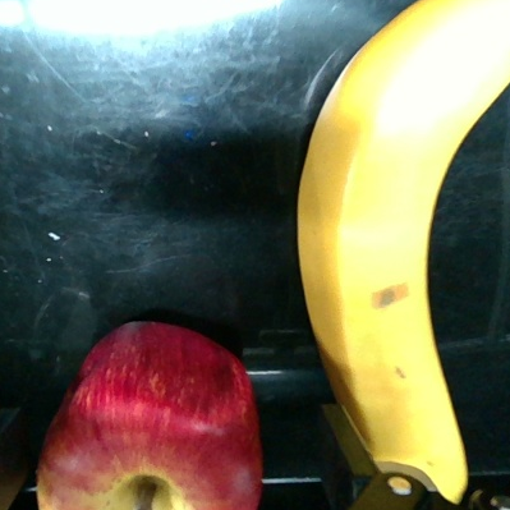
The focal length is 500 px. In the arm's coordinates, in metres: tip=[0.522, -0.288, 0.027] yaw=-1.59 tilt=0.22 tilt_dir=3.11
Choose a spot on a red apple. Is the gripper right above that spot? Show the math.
Red apple: at (148, 442)
Going straight down, the gripper lands at: (174, 417)
Gap right in the picture ≈ -0.004 m
Gap up in the picture ≈ 0.014 m, ignoring height (the point only appears below the landing spot because of the viewpoint)
Picture right, in the arm's axes = (cos(yaw), sin(yaw)) = (cos(-1.59), sin(-1.59)) = (-0.019, -1.000)
Picture up, in the arm's axes = (-sin(yaw), cos(yaw)) = (1.000, -0.019)
Move = gap right × picture right + gap up × picture up = -0.004 × (-0.019, -1.000) + 0.014 × (1.000, -0.019) = (0.014, 0.004) m
New position = tip + move = (0.522, -0.288) + (0.014, 0.004) = (0.536, -0.284) m
Length of the move = √(0.014² + 0.004²) = 0.015 m
Lined up (within 0.02 m)? 0.015 < 0.02, so yes
